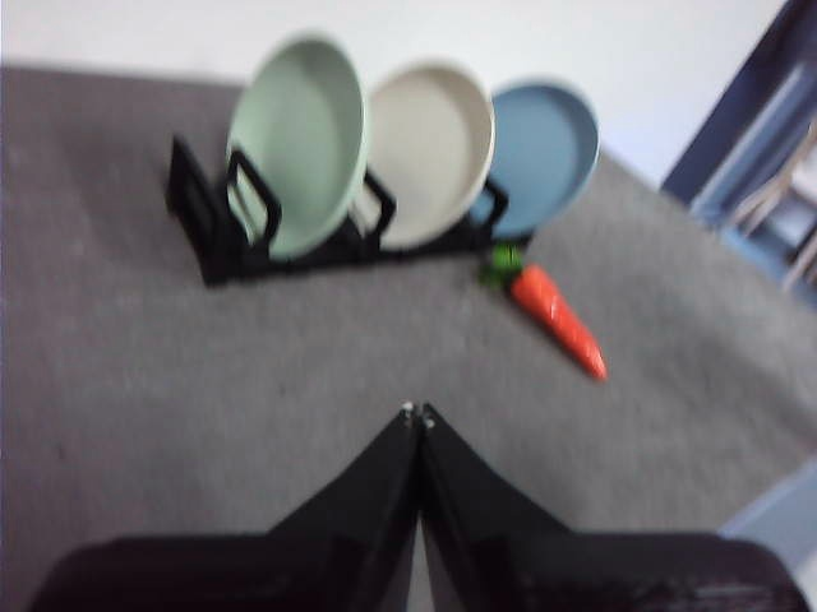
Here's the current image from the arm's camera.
To be level with the black plate rack @ (x=209, y=217), the gripper must still advance 38.9 cm.
With respect to the gripper tips, the lateral displacement of the black plate rack @ (x=209, y=217) is 18.2 cm left.
